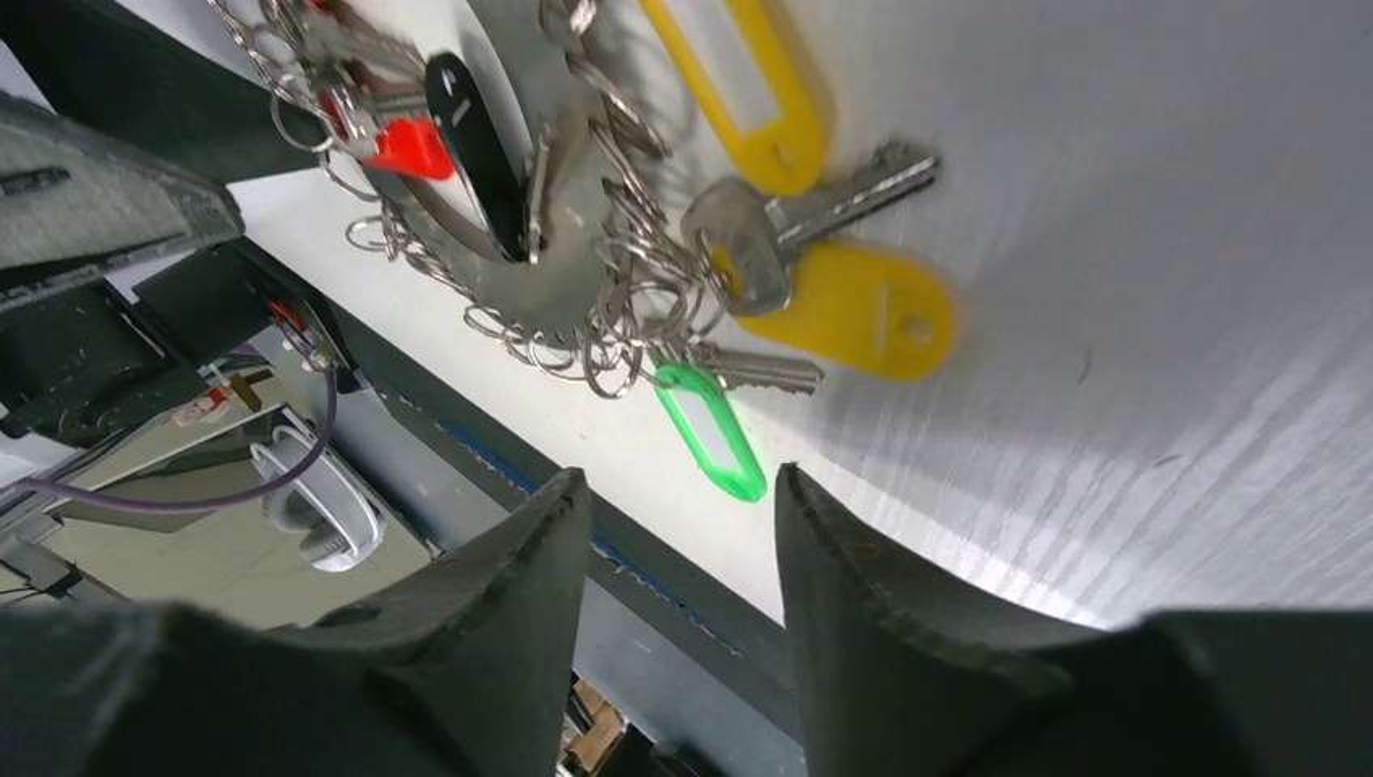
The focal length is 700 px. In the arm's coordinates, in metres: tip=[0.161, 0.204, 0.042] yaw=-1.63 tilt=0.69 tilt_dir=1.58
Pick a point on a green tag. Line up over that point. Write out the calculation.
Green tag: at (693, 400)
Spot straight below the gripper: (756, 400)
Error right in the picture ~ -0.016 m
Error up in the picture ~ -0.012 m
Picture right, in the arm's axes = (cos(yaw), sin(yaw)) = (cos(-1.63), sin(-1.63)) = (-0.059, -0.998)
Picture up, in the arm's axes = (-sin(yaw), cos(yaw)) = (0.998, -0.059)
Move = error right * picture right + error up * picture up = -0.016 * (-0.059, -0.998) + (-0.012) * (0.998, -0.059) = (-0.011, 0.017) m
Target = tip + move = (0.161, 0.204) + (-0.011, 0.017) = (0.150, 0.221) m
Length of the move = sqrt((-0.011)**2 + 0.017**2) = 0.02025 m
Lined up already (within 0.02 m)? 0.02025 >= 0.02, so no
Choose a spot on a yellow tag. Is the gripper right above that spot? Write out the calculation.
Yellow tag: at (870, 314)
Spot straight below the gripper: (756, 400)
Error right in the picture ~ 0.021 m
Error up in the picture ~ 0.042 m
Picture right, in the arm's axes = (cos(yaw), sin(yaw)) = (cos(-1.63), sin(-1.63)) = (-0.059, -0.998)
Picture up, in the arm's axes = (-sin(yaw), cos(yaw)) = (0.998, -0.059)
Move = error right * picture right + error up * picture up = 0.021 * (-0.059, -0.998) + 0.042 * (0.998, -0.059) = (0.041, -0.023) m
Target = tip + move = (0.161, 0.204) + (0.041, -0.023) = (0.202, 0.181) m
Length of the move = sqrt(0.041**2 + (-0.023)**2) = 0.047 m
Lined up (within 0.02 m)? 0.047 >= 0.02, so no
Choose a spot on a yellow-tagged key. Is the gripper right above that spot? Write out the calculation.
Yellow-tagged key: at (760, 114)
Spot straight below the gripper: (756, 400)
Error right in the picture ~ -0.005 m
Error up in the picture ~ 0.070 m
Picture right, in the arm's axes = (cos(yaw), sin(yaw)) = (cos(-1.63), sin(-1.63)) = (-0.059, -0.998)
Picture up, in the arm's axes = (-sin(yaw), cos(yaw)) = (0.998, -0.059)
Move = error right * picture right + error up * picture up = -0.005 * (-0.059, -0.998) + 0.070 * (0.998, -0.059) = (0.070, 0.001) m
Target = tip + move = (0.161, 0.204) + (0.070, 0.001) = (0.231, 0.205) m
Length of the move = sqrt(0.070**2 + 0.001**2) = 0.070 m
Lined up (within 0.02 m)? 0.070 >= 0.02, so no
